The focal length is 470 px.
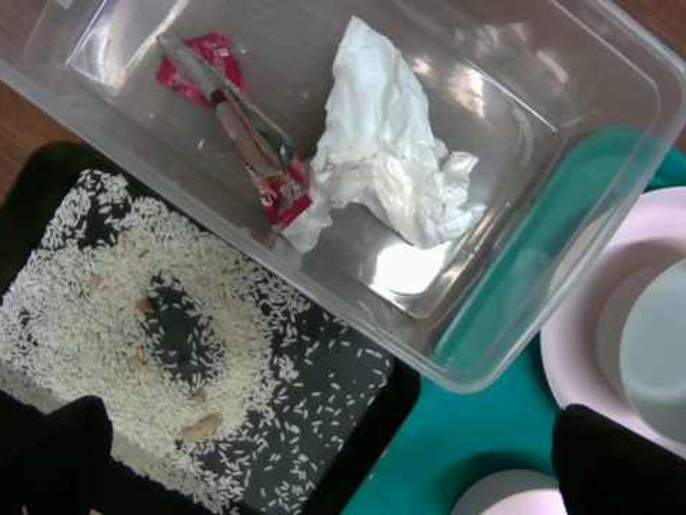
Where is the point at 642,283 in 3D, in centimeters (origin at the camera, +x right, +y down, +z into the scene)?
(19.3, 1.7, 30.0)

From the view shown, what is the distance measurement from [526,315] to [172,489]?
0.873 ft

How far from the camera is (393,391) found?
315 millimetres

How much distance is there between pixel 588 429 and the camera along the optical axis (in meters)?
0.085

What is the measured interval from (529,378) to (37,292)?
341 mm

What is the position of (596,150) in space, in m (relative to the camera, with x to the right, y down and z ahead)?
(0.156, -0.066, 0.287)

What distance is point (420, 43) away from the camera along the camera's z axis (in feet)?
0.981

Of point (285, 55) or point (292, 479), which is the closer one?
point (285, 55)

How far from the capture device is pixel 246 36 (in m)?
0.296

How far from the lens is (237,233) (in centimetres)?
21.2

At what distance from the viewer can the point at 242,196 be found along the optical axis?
1.000ft

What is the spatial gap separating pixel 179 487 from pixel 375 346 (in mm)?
169

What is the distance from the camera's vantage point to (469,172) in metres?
0.284

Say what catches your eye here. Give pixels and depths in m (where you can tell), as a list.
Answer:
- clear tub (619, 86)
- napkin (385, 143): 0.261 m
- black tray (348, 415): 0.321 m

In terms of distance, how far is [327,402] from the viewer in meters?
0.320

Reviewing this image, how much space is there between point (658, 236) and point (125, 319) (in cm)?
36.4
